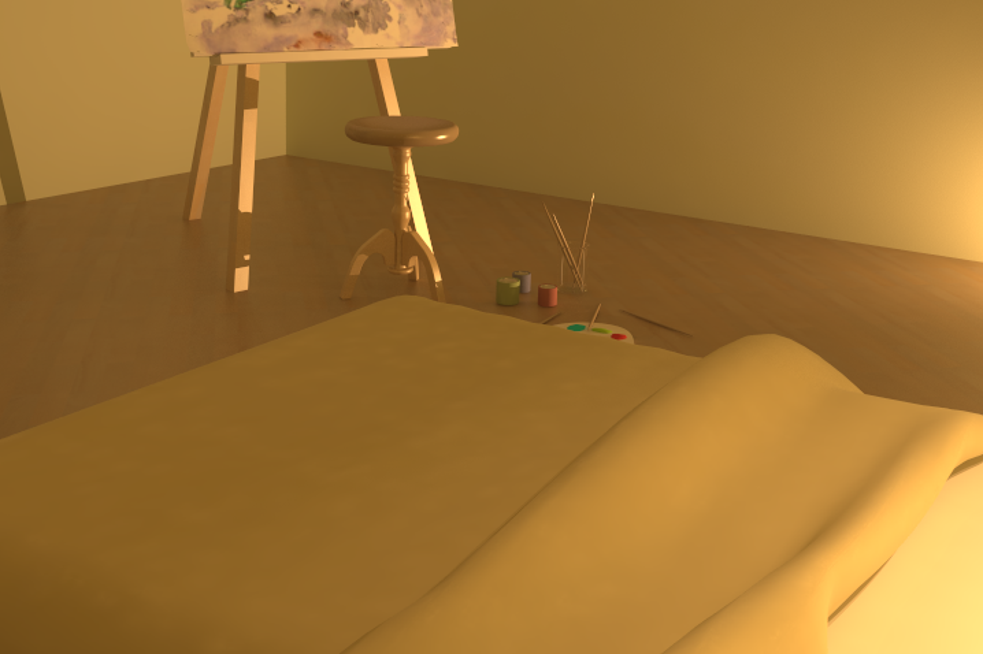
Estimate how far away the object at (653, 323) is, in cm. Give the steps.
Edges: (621, 310), (691, 336)
True size ≈ 22.6 cm
Apparent size = √((691 − 621)² + (336 − 310)²) = 75 px
Focal length ≈ 1210 px
Distance = focal length × true size ÷ apparent size = 1210 × 22.6 ÷ 75 = 364.6 cm
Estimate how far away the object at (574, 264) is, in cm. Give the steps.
Edges: (582, 239), (584, 292)
True size ≈ 17.2 cm
Apparent size = √((584 − 582)² + (292 − 239)²) = 53 px
Distance = focal length × true size ÷ apparent size = 1210 × 17.2 ÷ 53 = 392.7 cm
